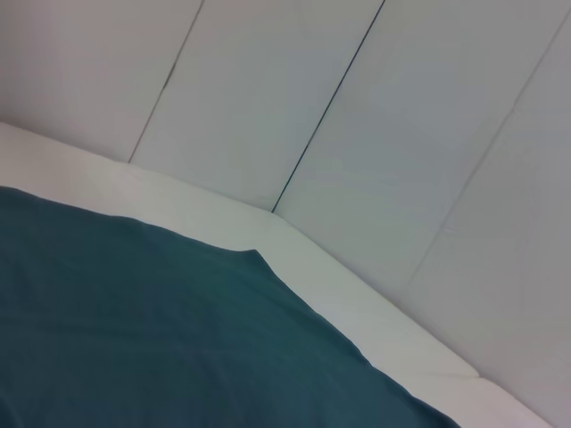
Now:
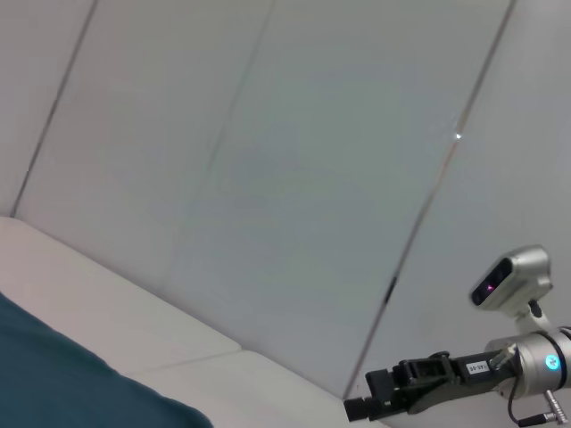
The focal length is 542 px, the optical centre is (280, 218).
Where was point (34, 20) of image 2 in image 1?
[320, 38]
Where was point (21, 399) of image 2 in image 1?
[294, 362]
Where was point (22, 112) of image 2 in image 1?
[296, 120]
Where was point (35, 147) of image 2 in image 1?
[300, 152]
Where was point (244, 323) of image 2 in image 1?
[485, 351]
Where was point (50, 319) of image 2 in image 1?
[309, 302]
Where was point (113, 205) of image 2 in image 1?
[363, 212]
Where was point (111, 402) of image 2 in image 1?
[367, 388]
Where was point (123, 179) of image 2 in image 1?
[376, 188]
